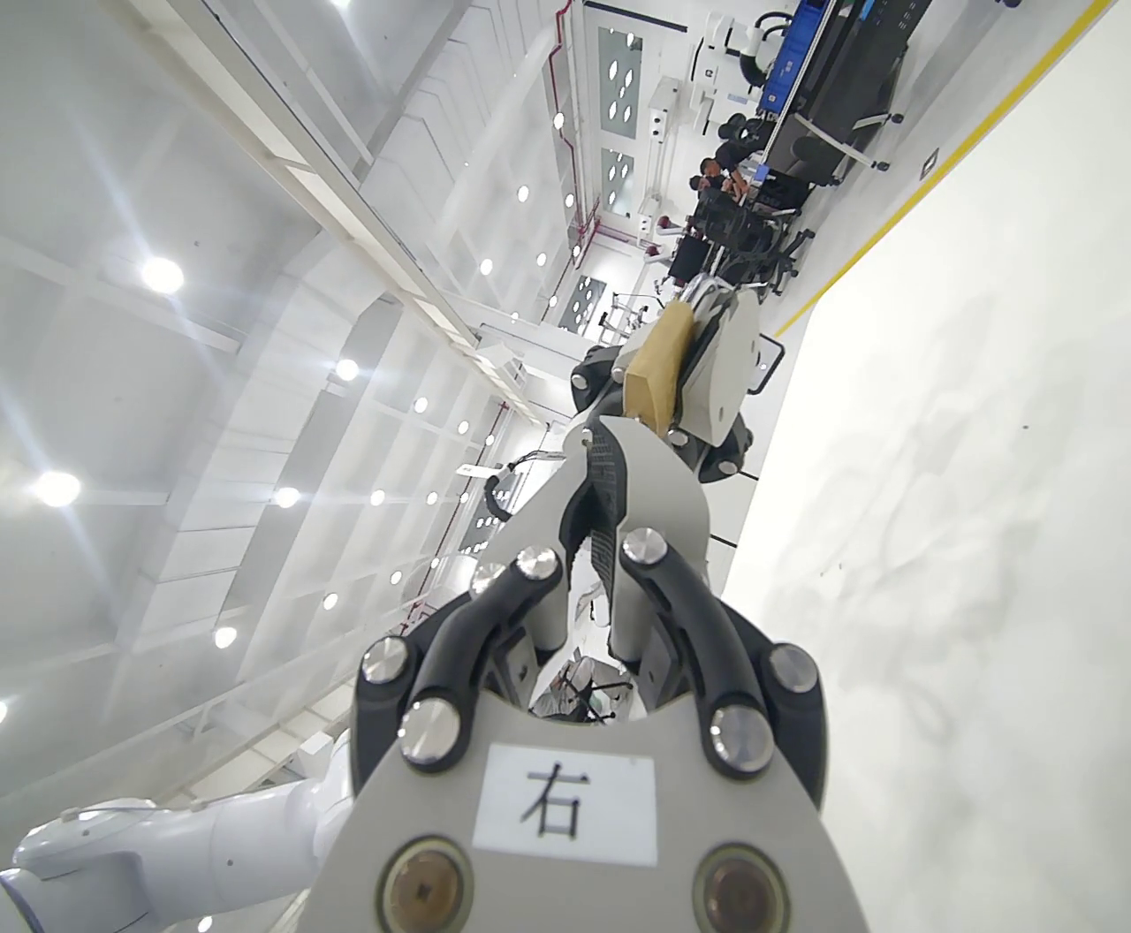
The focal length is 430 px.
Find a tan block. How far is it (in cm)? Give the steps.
Location: (656, 370)
Endpoints: (630, 359), (679, 371)
Size in the image = √((679 - 630)² + (371 - 359)²) = 50 px
True size ≈ 1.7 cm
Depth = focal length × true size / size in the image = 430 × 1.7 / 50 = 14.6 cm
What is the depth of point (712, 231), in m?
4.07
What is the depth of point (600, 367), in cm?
19.4
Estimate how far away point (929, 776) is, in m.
0.17
